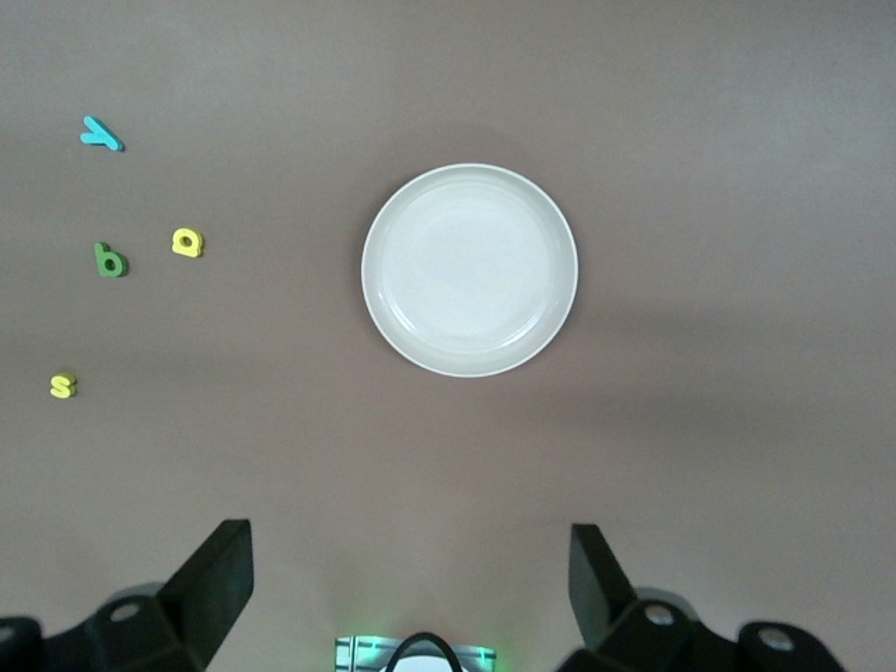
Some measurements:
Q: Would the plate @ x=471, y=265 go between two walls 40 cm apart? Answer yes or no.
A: Yes.
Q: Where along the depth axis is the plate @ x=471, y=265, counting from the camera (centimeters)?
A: ~51.4 cm.
